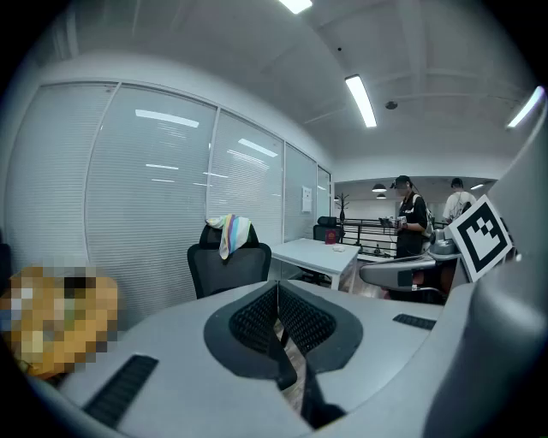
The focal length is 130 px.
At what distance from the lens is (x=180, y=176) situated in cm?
91.2

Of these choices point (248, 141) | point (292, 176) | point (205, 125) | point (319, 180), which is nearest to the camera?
point (205, 125)

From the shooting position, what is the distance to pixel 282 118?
1.74 metres

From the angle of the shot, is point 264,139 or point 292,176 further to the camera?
point 292,176

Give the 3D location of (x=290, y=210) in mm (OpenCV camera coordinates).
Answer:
(251, -115, 1950)

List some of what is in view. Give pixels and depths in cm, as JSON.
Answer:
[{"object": "desk", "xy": [318, 252], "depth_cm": 138.9}, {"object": "garment", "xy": [230, 233], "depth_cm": 69.9}]

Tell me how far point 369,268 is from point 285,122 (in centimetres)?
227.7

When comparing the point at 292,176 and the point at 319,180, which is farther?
the point at 319,180

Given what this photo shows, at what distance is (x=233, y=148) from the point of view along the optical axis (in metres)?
1.24

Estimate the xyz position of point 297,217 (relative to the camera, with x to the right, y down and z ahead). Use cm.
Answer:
(38.0, 0.2, 208.1)

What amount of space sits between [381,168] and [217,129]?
3439mm

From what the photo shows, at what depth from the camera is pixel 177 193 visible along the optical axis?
912mm

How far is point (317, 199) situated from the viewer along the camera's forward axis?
255.1cm

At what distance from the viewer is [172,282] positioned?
2.880 ft

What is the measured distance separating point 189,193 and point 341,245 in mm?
1875

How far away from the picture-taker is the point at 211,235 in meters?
0.70

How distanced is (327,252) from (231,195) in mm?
1213

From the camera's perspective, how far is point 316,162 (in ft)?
8.05
